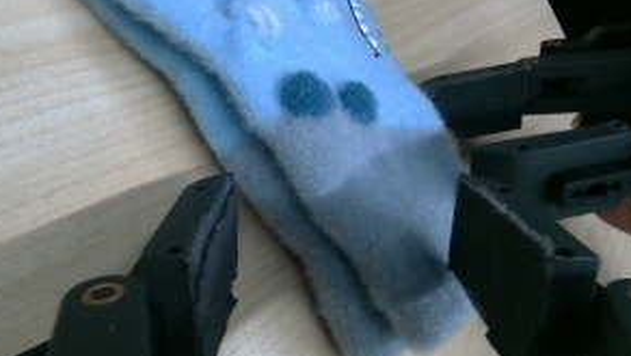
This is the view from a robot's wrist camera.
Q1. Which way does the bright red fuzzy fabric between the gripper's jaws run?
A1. The fuzzy fabric between the jaws is blue and grey rather than bright red, and it runs from the upper left to the lower right.

Q2. Determine the distance from the spot at x=312, y=139 to the spot at pixel x=81, y=83. No need to be exact.
A2. Estimated: 5 cm.

Q3. I want to know how far the spot at pixel x=59, y=89 is from the camera. No need to be exact.
A3. Somewhere near 9 cm.

Q4. Could you estimate how far the spot at pixel x=353, y=42 is from the camera? No need to be exact.
A4. That's 14 cm.

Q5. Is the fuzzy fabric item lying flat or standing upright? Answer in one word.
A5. Flat

Q6. Going by depth from the camera, is the spot at pixel x=96, y=335 the nearer one relative to the spot at x=312, y=139? True or false?
A6. True

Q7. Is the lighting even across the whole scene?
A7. No, shadows fall across part of the table and the fabric, while other areas are brighter.

